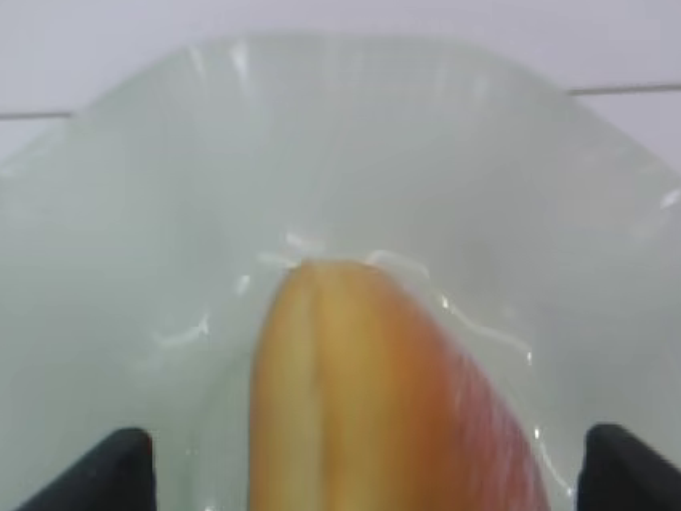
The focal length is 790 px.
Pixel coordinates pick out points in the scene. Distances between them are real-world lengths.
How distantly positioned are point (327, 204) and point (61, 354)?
0.09 meters

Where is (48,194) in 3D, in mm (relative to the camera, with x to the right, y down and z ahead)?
(-76, -16, 208)

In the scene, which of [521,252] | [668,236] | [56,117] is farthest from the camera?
[56,117]

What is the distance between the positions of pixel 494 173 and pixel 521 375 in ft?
0.20

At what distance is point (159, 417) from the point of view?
0.749 ft

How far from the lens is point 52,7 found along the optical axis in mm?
274

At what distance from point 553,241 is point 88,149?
0.427 feet

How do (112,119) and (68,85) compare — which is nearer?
(112,119)

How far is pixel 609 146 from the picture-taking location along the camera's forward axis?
214 millimetres

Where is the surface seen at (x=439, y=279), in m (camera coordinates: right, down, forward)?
(0.030, 0.007, 0.240)

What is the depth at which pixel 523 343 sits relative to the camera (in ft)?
0.78

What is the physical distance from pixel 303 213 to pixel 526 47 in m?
0.11

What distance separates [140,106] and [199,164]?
0.03 meters

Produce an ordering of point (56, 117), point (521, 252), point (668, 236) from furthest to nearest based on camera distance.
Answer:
1. point (56, 117)
2. point (521, 252)
3. point (668, 236)

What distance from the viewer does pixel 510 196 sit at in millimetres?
227

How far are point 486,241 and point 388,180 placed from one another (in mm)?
34

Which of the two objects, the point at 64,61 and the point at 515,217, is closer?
the point at 515,217

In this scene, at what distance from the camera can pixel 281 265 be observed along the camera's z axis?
0.24 m

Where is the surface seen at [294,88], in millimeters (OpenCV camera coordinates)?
(-13, -47, 224)

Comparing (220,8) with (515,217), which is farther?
(220,8)

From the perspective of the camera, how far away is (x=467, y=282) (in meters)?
0.24

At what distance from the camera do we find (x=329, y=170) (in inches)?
9.28

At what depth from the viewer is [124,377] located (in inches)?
8.95
